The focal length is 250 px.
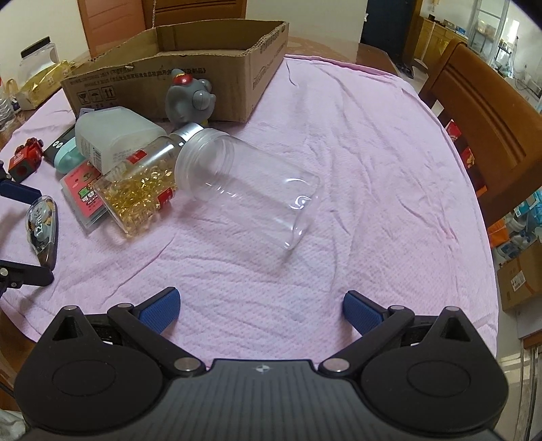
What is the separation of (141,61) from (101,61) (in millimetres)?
165

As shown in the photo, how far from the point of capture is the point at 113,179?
150 millimetres

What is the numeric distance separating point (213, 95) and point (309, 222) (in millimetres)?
136

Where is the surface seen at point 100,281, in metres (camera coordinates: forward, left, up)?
(0.152, 0.117, -0.035)

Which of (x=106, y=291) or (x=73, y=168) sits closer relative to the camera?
(x=106, y=291)

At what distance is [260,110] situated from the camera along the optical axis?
260 millimetres

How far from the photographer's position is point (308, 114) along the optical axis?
25.6 centimetres

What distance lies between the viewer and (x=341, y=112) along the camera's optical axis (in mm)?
262

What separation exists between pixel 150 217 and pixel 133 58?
0.349 meters

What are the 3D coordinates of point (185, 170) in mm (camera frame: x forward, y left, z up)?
(156, 51, 41)

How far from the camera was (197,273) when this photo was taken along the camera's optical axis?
159 mm

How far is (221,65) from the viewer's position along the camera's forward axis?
0.183 m

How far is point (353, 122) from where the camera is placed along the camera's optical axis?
250 mm

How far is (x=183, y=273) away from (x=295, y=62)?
14.81 inches

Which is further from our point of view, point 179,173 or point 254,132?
point 254,132

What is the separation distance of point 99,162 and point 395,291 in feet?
0.795

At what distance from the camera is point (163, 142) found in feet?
0.542

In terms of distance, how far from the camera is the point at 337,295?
0.501 ft

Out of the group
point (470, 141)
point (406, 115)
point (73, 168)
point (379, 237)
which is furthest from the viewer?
point (470, 141)

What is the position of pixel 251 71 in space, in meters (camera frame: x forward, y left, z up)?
(0.203, 0.011, 0.151)

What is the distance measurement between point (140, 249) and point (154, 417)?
5.79 inches

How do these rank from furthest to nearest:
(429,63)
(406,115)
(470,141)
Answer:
(429,63) > (470,141) > (406,115)
